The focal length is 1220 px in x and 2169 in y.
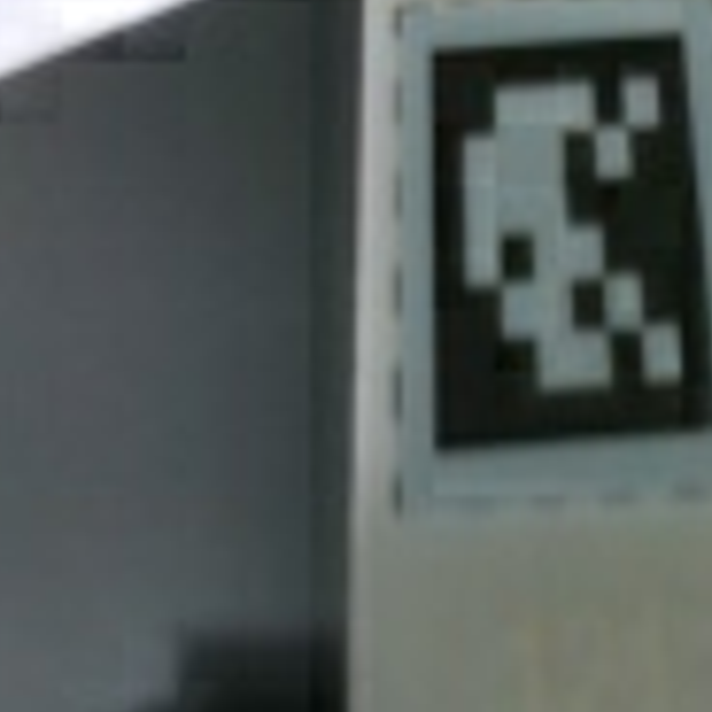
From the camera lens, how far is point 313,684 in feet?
1.448

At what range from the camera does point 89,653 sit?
429mm

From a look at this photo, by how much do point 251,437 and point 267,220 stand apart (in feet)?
0.200

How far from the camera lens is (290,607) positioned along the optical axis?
0.412 metres

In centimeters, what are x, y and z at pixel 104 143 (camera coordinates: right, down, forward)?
(-5.8, -2.8, 29.5)

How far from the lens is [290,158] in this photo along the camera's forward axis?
0.295 meters

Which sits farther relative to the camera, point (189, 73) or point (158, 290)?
point (158, 290)

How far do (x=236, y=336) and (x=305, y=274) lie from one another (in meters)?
0.026

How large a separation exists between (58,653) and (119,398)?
0.100 m

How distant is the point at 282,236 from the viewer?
0.310 meters

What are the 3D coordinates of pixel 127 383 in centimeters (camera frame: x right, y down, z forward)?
(-6.2, 0.4, 34.6)

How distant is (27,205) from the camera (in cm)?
30.7

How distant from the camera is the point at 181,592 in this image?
0.407 metres

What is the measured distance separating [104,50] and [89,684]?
0.196 metres

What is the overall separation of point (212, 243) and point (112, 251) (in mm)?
25

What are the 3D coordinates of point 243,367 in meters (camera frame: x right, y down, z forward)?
(-0.030, 0.002, 0.341)

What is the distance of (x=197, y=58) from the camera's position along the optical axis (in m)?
0.278

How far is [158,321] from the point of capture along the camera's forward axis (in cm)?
33.0

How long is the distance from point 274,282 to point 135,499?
8.0 cm
